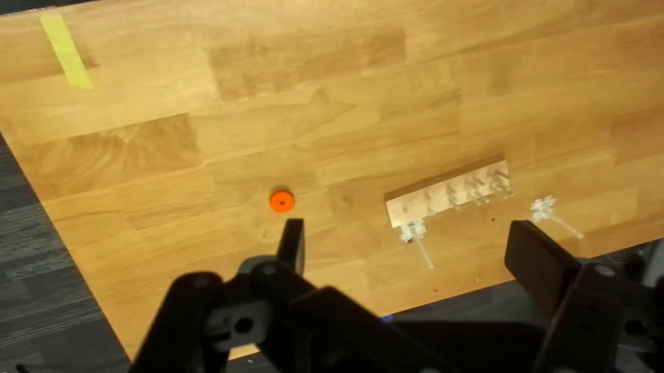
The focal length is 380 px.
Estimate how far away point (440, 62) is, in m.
0.560
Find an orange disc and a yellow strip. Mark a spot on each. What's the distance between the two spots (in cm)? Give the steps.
Orange disc: at (281, 201), depth ≈ 58.3 cm
Yellow strip: at (66, 52), depth ≈ 46.4 cm
Difference in the image plane ≈ 30.8 cm
Depth difference = 58.3 − 46.4 = 11.9 cm
Distance = √(difference in the image plane² + depth difference²) = √(30.8² + 11.9²) = 33.0 cm
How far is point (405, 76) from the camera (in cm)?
55.8
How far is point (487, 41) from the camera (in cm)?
56.2
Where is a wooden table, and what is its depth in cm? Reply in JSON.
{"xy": [337, 114], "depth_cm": 55.9}
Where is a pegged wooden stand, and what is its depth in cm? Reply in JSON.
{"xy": [440, 196], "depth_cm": 63.5}
